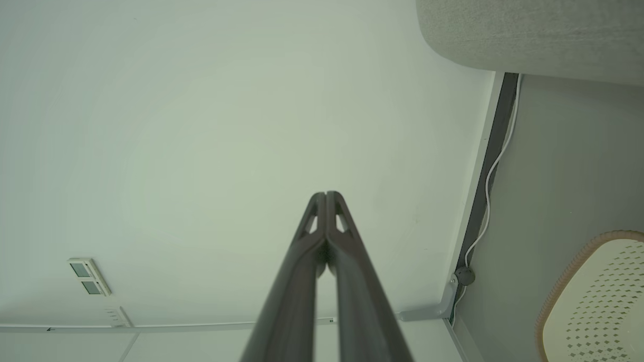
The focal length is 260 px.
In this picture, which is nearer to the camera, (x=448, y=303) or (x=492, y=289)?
(x=492, y=289)

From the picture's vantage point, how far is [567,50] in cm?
17.5

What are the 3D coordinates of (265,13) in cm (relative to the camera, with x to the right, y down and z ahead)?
(-11.2, -33.1, 50.3)

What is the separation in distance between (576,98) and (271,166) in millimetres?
631

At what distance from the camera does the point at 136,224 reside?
2.285 feet

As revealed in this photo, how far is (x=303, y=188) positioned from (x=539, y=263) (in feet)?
1.863

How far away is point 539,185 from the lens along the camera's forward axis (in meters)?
0.554

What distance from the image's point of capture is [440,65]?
22.59 inches

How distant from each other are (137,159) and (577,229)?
938 mm

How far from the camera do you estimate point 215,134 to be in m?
0.602

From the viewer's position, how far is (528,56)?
21.4cm

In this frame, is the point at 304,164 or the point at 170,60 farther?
the point at 304,164

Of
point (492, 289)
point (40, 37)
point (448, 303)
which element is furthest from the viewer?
point (448, 303)

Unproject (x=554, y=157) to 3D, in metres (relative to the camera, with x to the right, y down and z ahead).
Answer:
(0.467, -0.048, 0.516)

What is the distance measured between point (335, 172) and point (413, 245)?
357 millimetres

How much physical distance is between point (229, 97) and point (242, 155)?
0.140 metres

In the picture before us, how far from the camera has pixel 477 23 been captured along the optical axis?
0.839 feet

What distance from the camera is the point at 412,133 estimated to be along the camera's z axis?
64.4 centimetres

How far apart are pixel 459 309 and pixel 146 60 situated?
117.1cm

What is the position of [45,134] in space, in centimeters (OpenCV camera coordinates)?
(-63.8, -10.7, 56.2)

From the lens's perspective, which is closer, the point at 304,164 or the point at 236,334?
the point at 304,164

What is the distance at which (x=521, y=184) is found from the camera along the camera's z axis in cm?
60.4

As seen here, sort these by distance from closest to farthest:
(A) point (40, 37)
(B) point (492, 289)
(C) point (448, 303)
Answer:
(A) point (40, 37), (B) point (492, 289), (C) point (448, 303)
